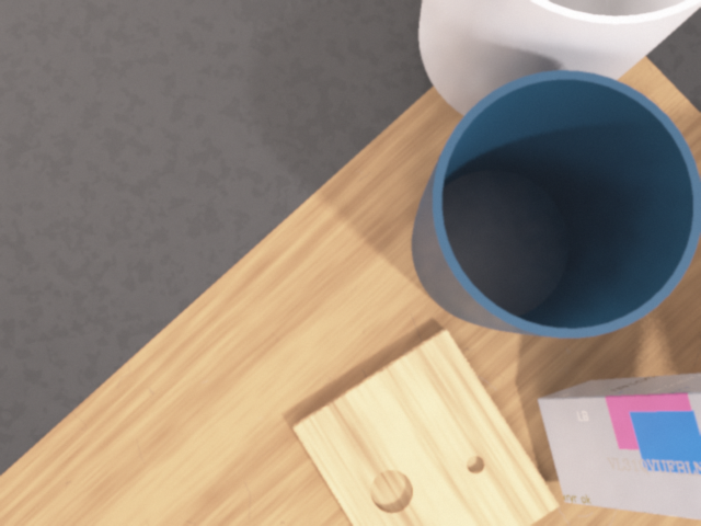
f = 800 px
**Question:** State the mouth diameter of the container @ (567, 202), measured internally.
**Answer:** ~0.071 metres

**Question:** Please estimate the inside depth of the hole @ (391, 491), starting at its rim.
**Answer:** ~0.006 metres

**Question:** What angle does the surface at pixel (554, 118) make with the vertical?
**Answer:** ~1°

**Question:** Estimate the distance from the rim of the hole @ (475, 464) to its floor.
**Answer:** ~0.005 metres

